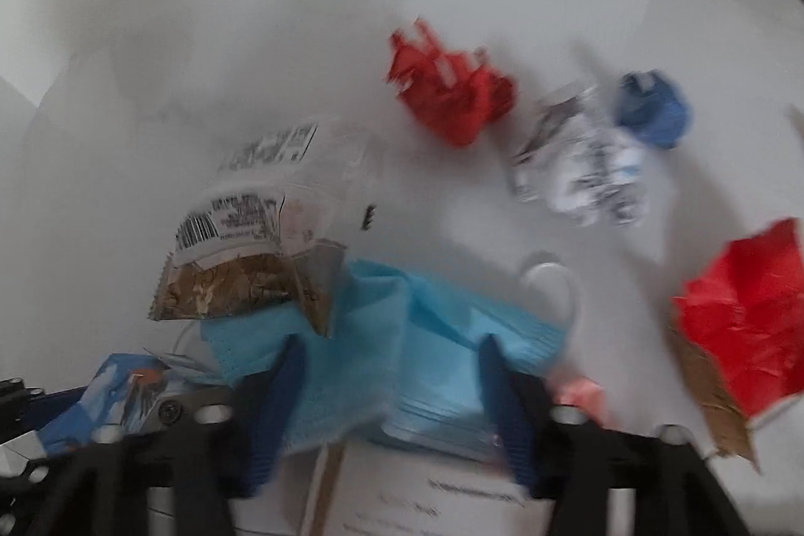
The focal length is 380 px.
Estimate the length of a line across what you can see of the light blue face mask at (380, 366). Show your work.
Physical size ≈ 6.3 cm
Edges: (378, 422), (386, 265)
Size in pixels = √((386 − 378)² + (422 − 265)²) = 157 px
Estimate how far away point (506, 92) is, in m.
0.166
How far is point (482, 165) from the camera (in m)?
0.186
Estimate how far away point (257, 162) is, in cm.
14.2
